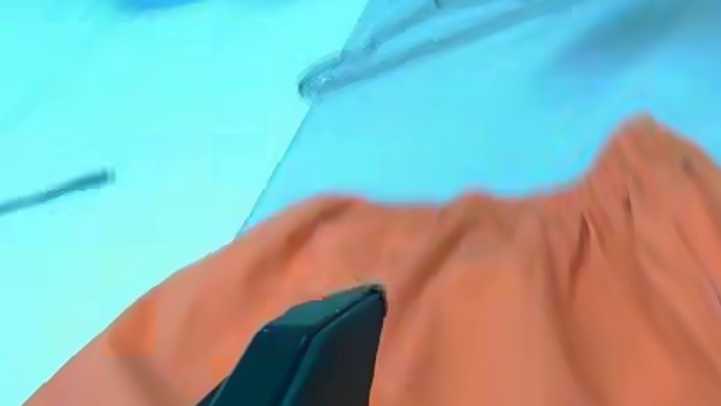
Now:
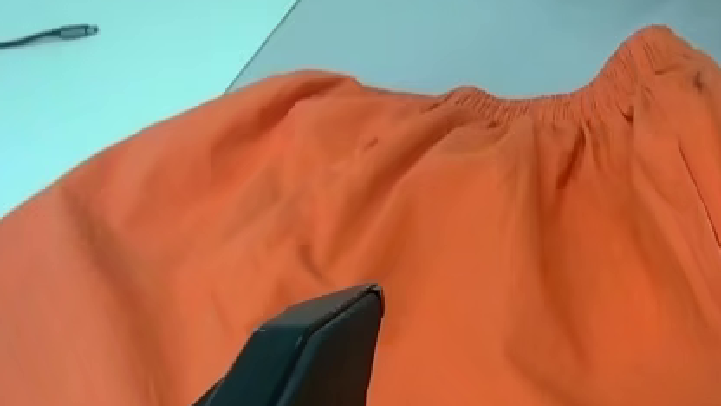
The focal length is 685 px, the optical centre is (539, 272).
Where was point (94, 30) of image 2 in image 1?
[111, 176]
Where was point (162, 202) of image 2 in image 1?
[204, 335]
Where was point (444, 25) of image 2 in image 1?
[440, 132]
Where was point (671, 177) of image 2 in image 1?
[673, 257]
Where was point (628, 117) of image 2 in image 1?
[625, 205]
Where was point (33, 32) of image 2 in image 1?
[58, 186]
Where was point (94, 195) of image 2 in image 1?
[139, 340]
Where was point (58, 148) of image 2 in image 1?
[96, 294]
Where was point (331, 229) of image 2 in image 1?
hidden
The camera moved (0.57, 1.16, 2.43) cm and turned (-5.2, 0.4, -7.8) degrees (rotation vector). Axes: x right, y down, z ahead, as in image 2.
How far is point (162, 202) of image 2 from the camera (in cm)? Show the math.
Match in image 1: (204, 335)
Lens distortion: small
Without the rotation = (204, 335) rotated by (5.2, -0.4, 7.8) degrees = (197, 227)
Shift in x = 197 - 162 = 35 px
Pixels from centre = 197 - 539 = -342 px
Depth = (focal length * move right - pixels from centre * move ahead) / shift = (685 * 0.57 - (-342) * 2.43) / 35 = (390.45 - (-831.06)) / 35 = 1221.51 / 35 = 34.9 cm
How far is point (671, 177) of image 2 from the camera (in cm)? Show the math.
Match in image 1: (673, 257)
Lens distortion: small
Without the rotation = (673, 257) rotated by (5.2, -0.4, 7.8) degrees = (674, 213)
Shift in y = 213 - 177 = 36 px
Pixels from centre = 213 - 272 = -59 px
Depth = (focal length * move down - pixels from centre * move ahead) / shift = (685 * 1.16 - (-59) * 2.43) / 36 = (794.6 - (-143.37)) / 36 = 937.97 / 36 = 26.1 cm
